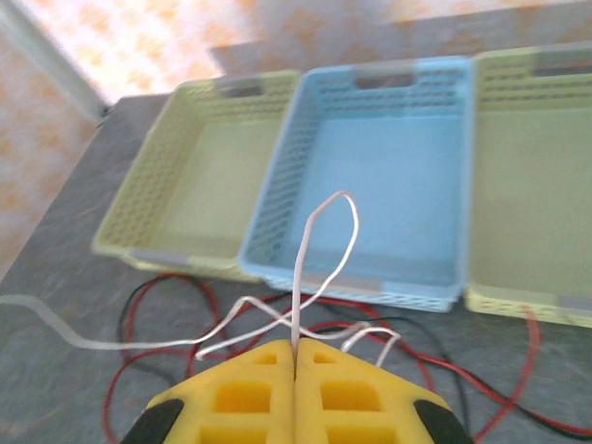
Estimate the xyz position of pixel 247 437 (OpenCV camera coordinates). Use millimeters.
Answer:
(-8, 35, 60)

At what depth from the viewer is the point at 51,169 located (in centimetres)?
73.6

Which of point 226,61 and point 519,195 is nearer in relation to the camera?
point 519,195

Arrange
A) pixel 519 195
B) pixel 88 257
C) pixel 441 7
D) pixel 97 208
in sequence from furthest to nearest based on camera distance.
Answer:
1. pixel 97 208
2. pixel 88 257
3. pixel 441 7
4. pixel 519 195

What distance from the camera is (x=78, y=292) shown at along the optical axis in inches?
20.99

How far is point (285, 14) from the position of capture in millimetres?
528

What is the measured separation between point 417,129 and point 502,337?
0.276 meters

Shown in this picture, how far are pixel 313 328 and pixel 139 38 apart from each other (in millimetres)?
563

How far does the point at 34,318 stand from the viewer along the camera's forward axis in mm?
534

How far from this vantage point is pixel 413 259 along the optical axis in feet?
1.329

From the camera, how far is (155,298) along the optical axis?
0.489 meters

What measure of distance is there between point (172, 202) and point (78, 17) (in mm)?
370

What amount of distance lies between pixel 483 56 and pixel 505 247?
0.714 feet

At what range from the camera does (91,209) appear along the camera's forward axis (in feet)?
2.030

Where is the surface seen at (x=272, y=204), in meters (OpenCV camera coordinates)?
(-0.027, -0.020, 0.427)

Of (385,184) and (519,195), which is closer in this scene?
(519,195)

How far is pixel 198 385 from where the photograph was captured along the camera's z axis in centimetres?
6.9

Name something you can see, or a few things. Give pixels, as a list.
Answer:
- white cable [52, 320]
